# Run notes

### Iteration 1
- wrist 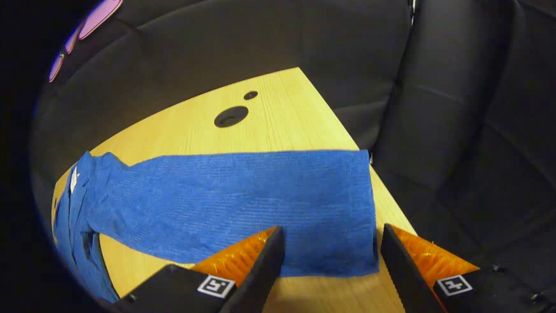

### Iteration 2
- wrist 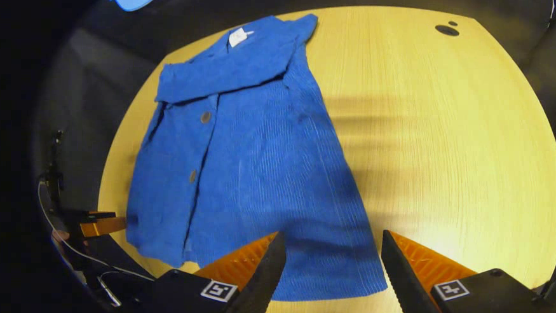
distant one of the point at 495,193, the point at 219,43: point at 219,43
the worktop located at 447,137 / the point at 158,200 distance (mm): 445
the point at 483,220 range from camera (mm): 125
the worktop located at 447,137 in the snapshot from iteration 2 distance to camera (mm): 181
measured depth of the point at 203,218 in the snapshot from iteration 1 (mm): 169
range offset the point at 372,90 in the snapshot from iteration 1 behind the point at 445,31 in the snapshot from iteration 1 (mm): 218
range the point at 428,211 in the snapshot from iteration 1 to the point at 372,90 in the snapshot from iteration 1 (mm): 507
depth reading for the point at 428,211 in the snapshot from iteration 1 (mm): 539
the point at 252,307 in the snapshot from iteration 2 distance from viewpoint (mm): 69
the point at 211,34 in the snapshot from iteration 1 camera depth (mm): 299
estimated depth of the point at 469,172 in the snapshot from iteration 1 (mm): 365
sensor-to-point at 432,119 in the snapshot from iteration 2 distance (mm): 197
